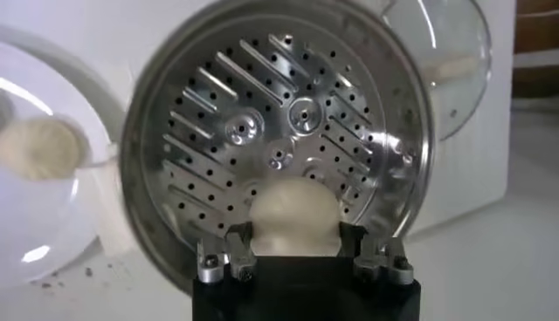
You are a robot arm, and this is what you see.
**Point 116,276 — depth?**
0.446 metres

**How do the empty perforated floor at 262,131 and the baozi at 293,217 compare, which is closer to the camera?**
the baozi

**Give me the difference in range between point 344,138 and point 297,287, the first being farther.**
0.203 metres

**Find the distance between the baozi at 293,217 and the empty perforated floor at 262,131.**
0.121 metres

**Am I right that point 445,235 is closer to the camera than point 106,101, or not?**
no

**how far away is point 204,69 from the camera in this shot**
0.276 metres

**what is distance of point 120,30 to the camera**
0.379 metres

